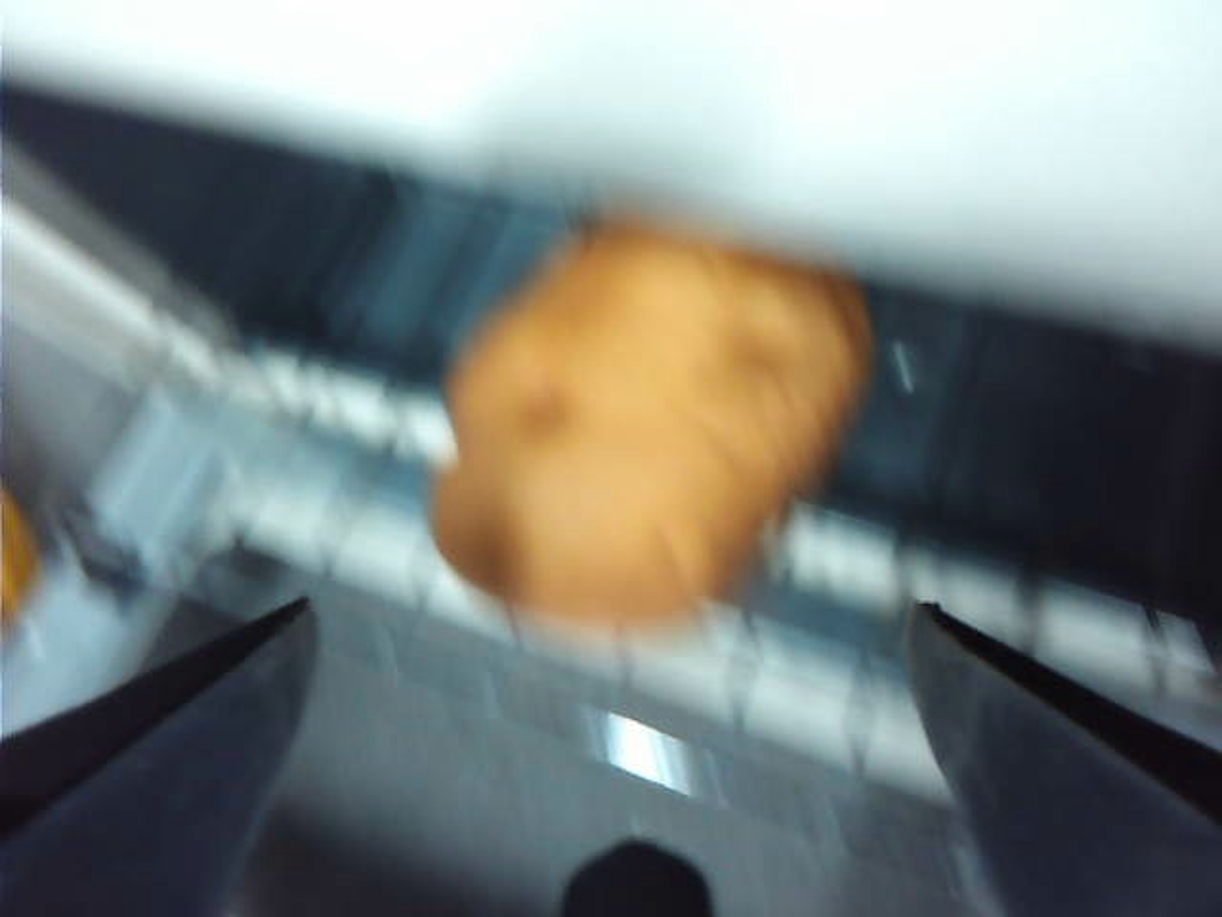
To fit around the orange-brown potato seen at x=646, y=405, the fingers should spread 64 millimeters.
